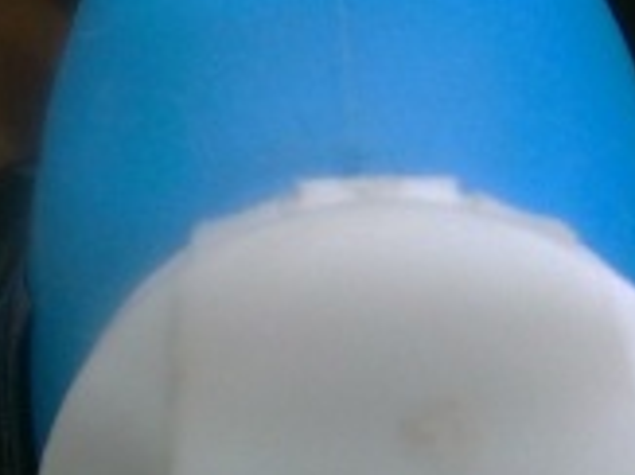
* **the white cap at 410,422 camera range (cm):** 5.8
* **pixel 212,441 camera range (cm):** 5.7
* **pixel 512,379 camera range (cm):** 5.9
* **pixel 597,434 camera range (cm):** 5.8
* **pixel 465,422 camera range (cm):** 5.8
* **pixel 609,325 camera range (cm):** 6.1
